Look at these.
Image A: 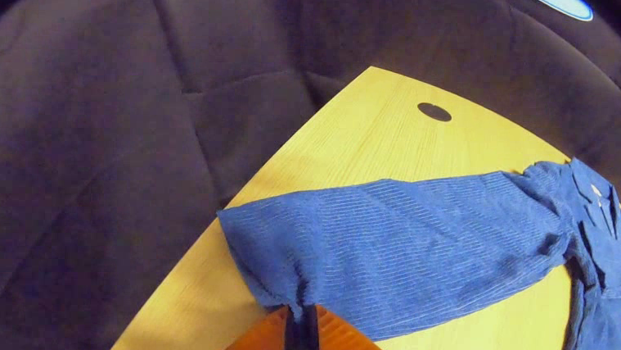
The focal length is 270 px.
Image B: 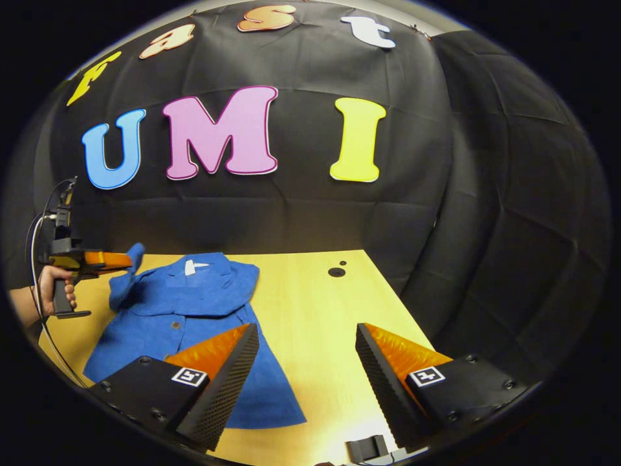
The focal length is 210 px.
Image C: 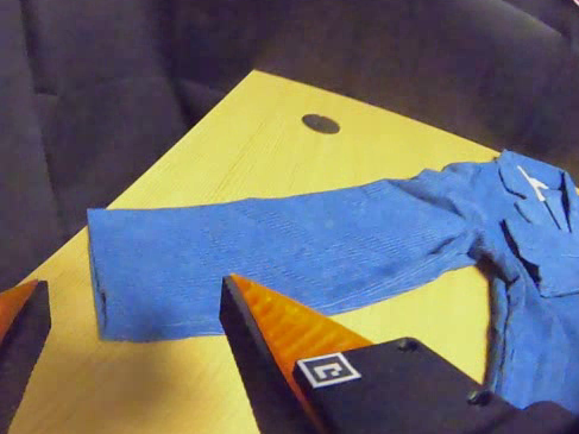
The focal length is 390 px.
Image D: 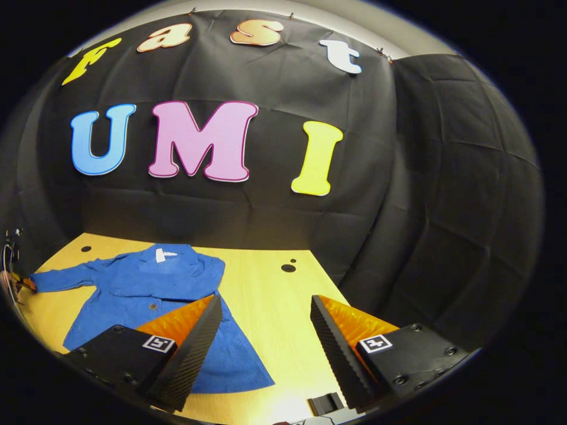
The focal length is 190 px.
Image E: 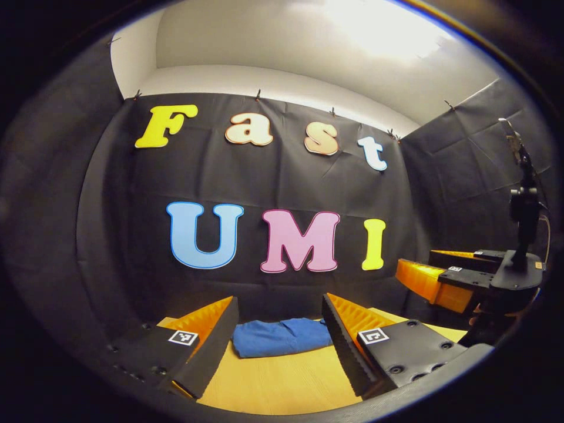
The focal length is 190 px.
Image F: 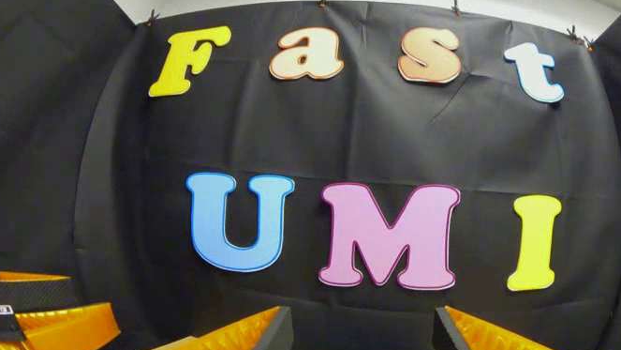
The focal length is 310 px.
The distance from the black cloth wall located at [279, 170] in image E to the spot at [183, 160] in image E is 42.9 centimetres.
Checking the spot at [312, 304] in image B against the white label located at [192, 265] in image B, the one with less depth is the spot at [312, 304] in image B.
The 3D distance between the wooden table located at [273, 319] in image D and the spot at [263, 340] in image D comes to 8.7 centimetres.
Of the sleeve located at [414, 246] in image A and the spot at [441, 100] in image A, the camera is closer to the sleeve located at [414, 246] in image A.
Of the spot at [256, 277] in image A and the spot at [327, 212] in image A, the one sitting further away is the spot at [327, 212] in image A.
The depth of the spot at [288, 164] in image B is 59.7 centimetres.
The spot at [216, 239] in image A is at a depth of 16.7 centimetres.
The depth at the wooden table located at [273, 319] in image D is 43.0 centimetres.
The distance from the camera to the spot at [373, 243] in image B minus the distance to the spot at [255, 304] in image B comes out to 32.5 centimetres.
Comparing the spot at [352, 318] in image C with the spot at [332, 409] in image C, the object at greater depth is the spot at [352, 318] in image C.
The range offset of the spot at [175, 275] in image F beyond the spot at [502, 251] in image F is 15.3 centimetres.
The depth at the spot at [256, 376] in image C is 10.8 centimetres.
